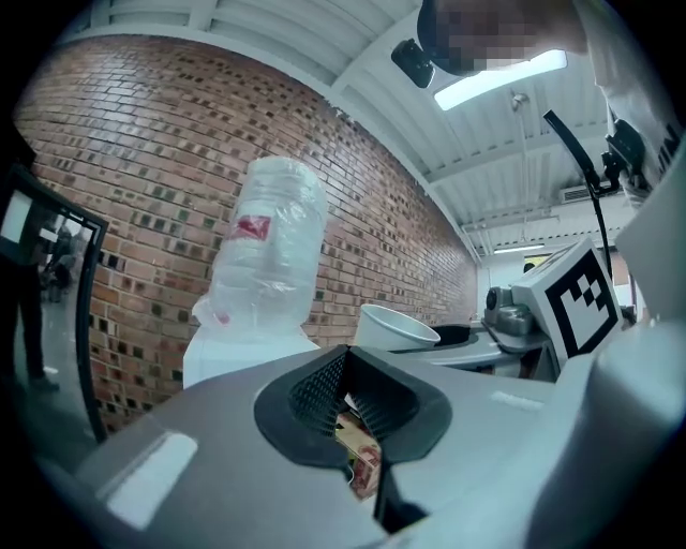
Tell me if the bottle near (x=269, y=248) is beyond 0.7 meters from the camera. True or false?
False.

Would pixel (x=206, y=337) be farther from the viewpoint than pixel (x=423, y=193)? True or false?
False.

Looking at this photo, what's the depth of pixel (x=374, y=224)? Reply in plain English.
Depth: 1.07 meters.

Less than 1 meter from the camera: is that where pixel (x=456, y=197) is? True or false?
False.

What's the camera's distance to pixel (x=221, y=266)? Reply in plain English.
0.27 meters or so.

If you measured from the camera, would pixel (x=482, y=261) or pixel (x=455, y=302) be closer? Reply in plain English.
Closer: pixel (x=455, y=302)

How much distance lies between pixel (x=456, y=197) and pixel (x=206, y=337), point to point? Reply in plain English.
~3.22 meters

